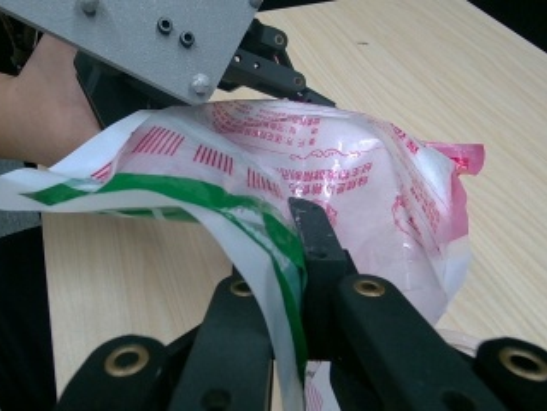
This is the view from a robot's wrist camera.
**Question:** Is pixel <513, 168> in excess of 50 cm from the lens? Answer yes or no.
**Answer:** No.

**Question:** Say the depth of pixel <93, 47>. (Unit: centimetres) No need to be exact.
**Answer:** 9 cm, roughly.

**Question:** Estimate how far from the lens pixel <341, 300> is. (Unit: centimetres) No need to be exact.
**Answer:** Maybe 7 cm.

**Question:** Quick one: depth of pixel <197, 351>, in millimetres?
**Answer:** The camera is 56 mm from pixel <197, 351>.

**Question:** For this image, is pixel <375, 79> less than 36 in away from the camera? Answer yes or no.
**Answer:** Yes.

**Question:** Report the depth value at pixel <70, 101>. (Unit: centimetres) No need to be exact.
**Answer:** Pixel <70, 101> sits about 17 cm away.

